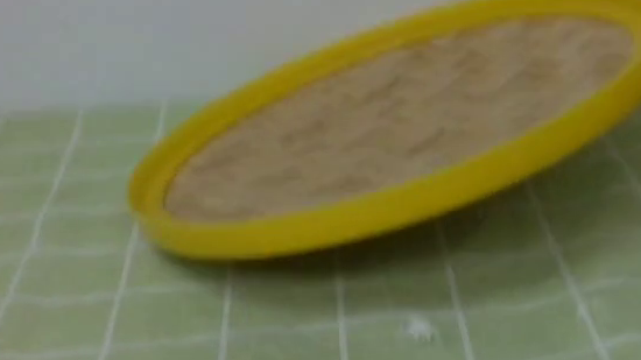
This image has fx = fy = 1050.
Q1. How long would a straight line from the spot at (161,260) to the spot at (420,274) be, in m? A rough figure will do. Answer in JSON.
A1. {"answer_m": 0.12}

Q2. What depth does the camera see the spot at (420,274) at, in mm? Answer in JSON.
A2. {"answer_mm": 445}

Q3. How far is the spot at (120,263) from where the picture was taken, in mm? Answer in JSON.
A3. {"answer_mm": 481}

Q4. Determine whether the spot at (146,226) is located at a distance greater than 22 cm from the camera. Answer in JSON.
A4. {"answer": true}

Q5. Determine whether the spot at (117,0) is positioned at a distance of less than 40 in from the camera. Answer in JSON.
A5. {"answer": true}

